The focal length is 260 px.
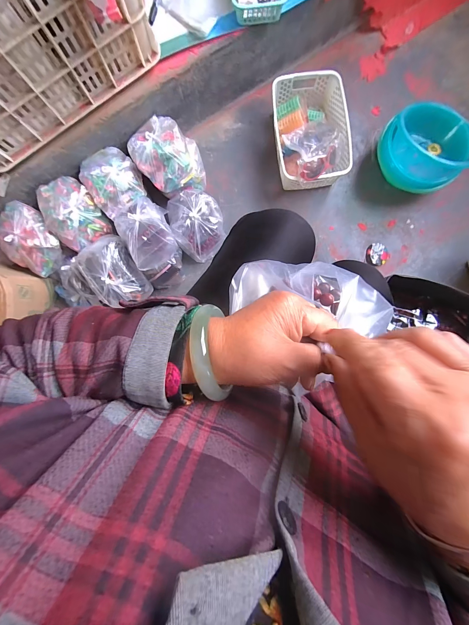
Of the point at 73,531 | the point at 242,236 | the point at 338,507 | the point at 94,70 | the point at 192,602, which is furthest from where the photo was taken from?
the point at 94,70

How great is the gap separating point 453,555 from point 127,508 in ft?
0.601

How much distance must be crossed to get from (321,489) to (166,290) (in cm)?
70.1

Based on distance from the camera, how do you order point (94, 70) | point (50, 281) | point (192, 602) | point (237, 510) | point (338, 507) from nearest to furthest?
point (192, 602) < point (237, 510) < point (338, 507) < point (94, 70) < point (50, 281)

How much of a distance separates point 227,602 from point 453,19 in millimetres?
1491

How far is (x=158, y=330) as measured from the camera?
0.622 ft

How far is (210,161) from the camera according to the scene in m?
0.817

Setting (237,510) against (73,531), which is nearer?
(73,531)

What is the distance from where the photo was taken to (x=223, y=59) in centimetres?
66.9

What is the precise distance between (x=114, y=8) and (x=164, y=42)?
205 mm

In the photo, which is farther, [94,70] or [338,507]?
[94,70]

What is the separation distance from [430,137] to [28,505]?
1065 mm

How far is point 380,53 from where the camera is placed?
2.736 ft

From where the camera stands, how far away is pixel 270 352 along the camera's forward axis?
17.3 centimetres

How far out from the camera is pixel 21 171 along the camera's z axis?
0.626m

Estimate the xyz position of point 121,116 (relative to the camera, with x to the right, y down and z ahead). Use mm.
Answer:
(-281, -489, 651)

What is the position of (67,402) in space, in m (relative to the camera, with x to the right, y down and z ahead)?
(-0.110, 0.059, 0.172)

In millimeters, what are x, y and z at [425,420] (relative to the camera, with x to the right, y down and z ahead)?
(83, 47, 114)

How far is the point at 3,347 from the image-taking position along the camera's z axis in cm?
20.3

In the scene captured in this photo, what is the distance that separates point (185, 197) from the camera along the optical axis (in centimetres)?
71.4

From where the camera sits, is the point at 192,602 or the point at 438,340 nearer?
the point at 192,602

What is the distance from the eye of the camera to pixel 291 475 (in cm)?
18.5

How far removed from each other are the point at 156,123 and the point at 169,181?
127 mm
